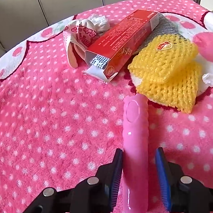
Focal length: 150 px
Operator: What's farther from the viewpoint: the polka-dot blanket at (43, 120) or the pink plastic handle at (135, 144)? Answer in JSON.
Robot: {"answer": "polka-dot blanket"}
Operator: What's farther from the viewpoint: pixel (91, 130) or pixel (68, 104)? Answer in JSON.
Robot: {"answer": "pixel (68, 104)"}
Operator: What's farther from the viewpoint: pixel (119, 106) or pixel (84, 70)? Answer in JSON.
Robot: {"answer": "pixel (84, 70)"}
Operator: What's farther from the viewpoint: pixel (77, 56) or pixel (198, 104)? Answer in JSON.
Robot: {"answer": "pixel (77, 56)"}
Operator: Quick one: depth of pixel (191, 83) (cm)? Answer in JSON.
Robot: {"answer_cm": 14}
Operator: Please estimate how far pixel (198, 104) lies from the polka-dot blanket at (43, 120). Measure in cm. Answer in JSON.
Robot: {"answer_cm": 19}
